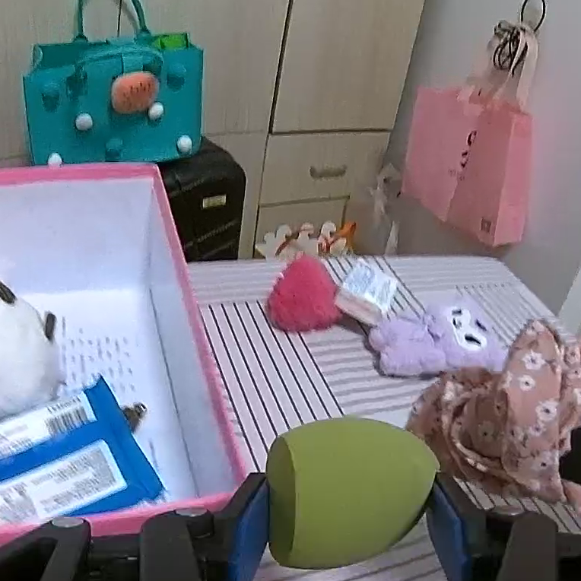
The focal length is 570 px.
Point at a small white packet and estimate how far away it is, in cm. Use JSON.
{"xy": [368, 287], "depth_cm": 44.7}
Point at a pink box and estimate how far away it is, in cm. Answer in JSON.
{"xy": [160, 379], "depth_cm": 36.5}
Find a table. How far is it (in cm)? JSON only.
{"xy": [322, 371], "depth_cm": 41.5}
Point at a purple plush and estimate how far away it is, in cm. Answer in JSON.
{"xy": [433, 341], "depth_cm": 42.4}
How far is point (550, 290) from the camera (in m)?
1.031
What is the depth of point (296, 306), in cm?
42.8
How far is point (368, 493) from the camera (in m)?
0.135
